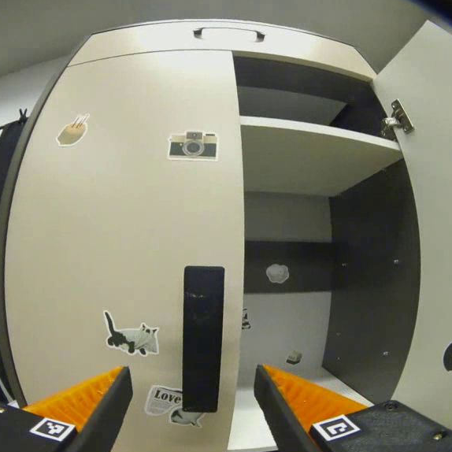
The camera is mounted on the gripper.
A gripper closing on the dark vertical handle seen at column 201, row 277 needs an opening of about 0.028 meters.
The estimated depth of the dark vertical handle seen at column 201, row 277 from the camera is 0.179 meters.
